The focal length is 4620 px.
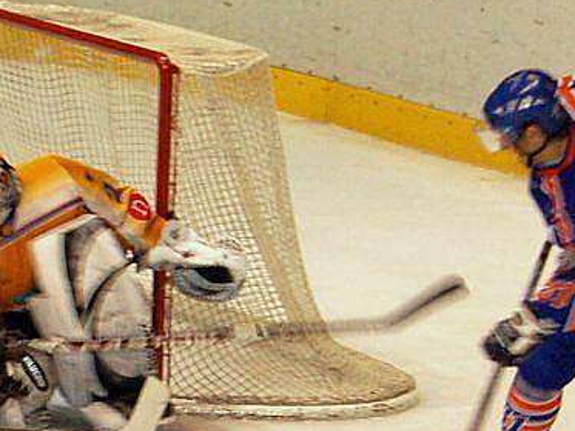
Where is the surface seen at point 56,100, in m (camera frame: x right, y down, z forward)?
(-0.67, -0.33, 13.42)

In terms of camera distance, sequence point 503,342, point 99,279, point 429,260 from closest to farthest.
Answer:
point 503,342 < point 99,279 < point 429,260

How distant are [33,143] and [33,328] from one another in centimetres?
203

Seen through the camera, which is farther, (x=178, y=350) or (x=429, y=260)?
(x=429, y=260)

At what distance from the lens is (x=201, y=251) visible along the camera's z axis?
11439mm

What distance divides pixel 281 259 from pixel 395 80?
7120 mm

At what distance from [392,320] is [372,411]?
1222 mm

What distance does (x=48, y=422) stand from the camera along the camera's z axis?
11896mm

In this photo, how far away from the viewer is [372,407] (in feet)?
40.5

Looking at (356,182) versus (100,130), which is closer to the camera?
(100,130)

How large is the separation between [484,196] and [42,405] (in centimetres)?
614

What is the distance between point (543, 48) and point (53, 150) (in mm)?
4629

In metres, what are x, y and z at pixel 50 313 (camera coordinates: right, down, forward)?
(-0.60, 0.25, 11.63)

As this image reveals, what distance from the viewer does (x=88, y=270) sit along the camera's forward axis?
11706 millimetres

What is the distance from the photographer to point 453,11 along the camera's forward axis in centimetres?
1893

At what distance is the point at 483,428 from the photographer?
1222 cm

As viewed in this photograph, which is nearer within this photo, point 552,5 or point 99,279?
point 99,279

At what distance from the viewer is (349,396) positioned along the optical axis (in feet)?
40.6

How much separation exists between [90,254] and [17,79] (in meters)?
1.90

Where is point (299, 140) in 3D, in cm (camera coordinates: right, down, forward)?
(5, -32, 1962)

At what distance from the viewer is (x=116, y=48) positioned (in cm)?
1226

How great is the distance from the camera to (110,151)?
525 inches

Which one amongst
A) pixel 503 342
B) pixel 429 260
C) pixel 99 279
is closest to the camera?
pixel 503 342
